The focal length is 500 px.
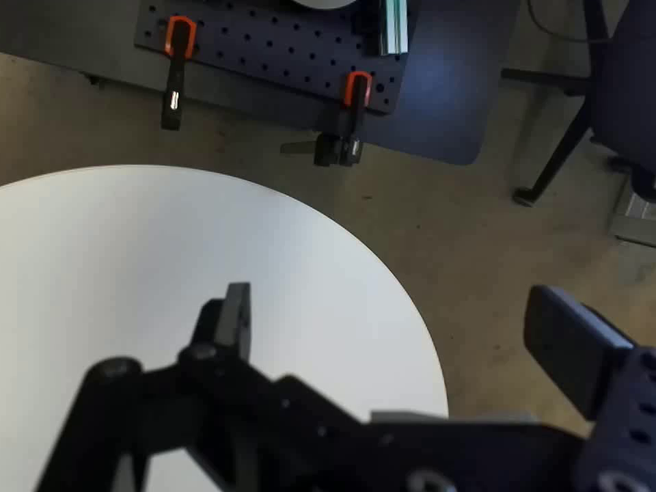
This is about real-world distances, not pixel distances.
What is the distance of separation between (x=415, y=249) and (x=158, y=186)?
1.205 m

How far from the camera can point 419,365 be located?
78.3 cm

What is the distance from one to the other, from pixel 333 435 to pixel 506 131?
1.783m

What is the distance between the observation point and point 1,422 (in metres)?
0.595

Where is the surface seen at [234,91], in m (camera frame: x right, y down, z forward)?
(-0.112, -0.184, 0.589)

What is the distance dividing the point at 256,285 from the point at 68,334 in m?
0.245

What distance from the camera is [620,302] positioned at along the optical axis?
6.542 feet

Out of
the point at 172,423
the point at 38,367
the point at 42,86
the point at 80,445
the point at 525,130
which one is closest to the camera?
the point at 80,445

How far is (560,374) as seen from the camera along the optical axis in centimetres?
14.5

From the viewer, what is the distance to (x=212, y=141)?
1.490 m

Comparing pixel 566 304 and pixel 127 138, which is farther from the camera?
pixel 127 138

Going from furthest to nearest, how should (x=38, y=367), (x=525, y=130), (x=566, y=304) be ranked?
(x=525, y=130) > (x=38, y=367) > (x=566, y=304)

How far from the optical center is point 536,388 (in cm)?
196.8

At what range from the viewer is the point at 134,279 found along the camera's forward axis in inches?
24.51

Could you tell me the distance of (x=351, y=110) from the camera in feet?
2.006

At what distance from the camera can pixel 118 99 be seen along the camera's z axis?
1.402 m

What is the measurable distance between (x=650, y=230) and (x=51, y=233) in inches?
74.87

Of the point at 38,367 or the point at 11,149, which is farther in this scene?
the point at 11,149

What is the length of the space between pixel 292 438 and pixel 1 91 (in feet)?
5.223

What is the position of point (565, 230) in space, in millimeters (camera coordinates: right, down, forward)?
(844, -55, 1861)

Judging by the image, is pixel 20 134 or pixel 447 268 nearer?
pixel 20 134

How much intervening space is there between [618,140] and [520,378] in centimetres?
105.6

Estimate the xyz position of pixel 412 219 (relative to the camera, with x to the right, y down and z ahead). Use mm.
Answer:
(276, -89, 1684)
